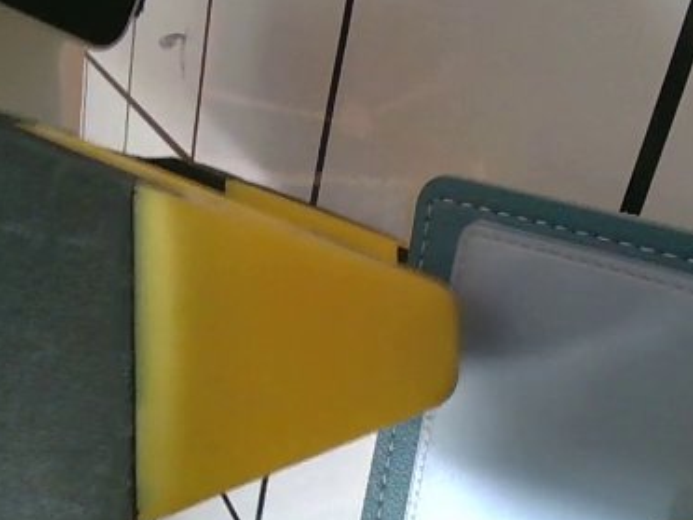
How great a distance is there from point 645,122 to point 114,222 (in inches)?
2.96

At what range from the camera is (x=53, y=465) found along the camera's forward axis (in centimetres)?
7.2

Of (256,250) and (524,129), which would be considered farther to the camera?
(524,129)

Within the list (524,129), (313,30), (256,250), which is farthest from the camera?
(313,30)

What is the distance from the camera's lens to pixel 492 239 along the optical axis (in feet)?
0.35

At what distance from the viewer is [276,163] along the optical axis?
0.22 metres

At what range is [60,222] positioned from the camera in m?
0.07

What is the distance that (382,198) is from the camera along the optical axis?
0.558 feet

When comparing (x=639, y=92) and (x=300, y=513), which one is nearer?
(x=639, y=92)

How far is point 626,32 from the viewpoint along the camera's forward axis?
0.356ft

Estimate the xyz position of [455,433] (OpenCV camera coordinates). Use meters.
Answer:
(0.018, 0.028, 0.116)

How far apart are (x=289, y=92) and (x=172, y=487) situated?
0.498ft

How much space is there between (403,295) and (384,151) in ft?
0.28

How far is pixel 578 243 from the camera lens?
97 mm

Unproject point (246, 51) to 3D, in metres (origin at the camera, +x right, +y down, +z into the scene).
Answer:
(-0.030, -0.065, 0.239)

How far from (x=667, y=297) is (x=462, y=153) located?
0.06m

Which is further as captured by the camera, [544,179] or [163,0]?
[163,0]

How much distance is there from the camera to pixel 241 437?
0.08m

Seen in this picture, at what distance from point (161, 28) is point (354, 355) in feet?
0.89

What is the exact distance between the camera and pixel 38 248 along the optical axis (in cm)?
7.0

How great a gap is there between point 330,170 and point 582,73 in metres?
0.09

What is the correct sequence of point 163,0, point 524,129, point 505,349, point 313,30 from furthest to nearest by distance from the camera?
point 163,0 > point 313,30 > point 524,129 > point 505,349

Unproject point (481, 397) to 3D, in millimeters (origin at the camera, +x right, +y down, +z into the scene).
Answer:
(21, 21, 110)
